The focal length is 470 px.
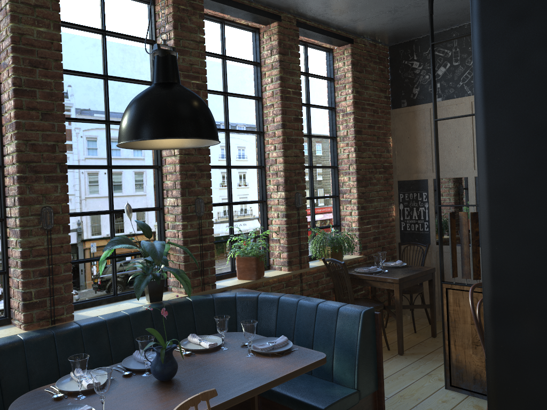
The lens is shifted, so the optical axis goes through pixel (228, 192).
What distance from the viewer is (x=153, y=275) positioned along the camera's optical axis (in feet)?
10.9

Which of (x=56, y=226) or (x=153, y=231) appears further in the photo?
(x=153, y=231)

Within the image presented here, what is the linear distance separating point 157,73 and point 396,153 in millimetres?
4187

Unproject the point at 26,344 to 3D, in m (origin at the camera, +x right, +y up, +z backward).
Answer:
(-1.16, -0.87, -2.70)

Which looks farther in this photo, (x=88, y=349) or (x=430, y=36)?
(x=430, y=36)

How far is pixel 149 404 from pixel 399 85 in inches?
193

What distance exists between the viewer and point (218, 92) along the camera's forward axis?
4290 millimetres

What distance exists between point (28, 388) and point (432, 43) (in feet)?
11.9

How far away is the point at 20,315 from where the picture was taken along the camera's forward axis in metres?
2.90

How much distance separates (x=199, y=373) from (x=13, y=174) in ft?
5.43

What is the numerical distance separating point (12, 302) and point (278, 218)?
8.09ft

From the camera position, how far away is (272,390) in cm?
293

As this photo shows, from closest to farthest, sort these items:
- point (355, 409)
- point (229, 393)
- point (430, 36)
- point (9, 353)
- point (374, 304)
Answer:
point (229, 393) < point (9, 353) < point (355, 409) < point (430, 36) < point (374, 304)

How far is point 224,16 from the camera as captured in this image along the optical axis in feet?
14.2

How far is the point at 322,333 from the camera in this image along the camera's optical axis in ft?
10.2

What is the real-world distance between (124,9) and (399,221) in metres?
4.01

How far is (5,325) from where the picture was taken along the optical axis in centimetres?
300

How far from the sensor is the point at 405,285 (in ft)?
14.6

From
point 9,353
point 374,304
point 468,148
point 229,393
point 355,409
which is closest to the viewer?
point 229,393

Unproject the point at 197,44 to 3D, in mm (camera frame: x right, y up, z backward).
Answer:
(-257, 1201, -3811)

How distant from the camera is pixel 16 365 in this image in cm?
263

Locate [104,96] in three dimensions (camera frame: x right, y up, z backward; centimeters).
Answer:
(-95, 73, -357)

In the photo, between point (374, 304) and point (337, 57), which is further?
point (337, 57)
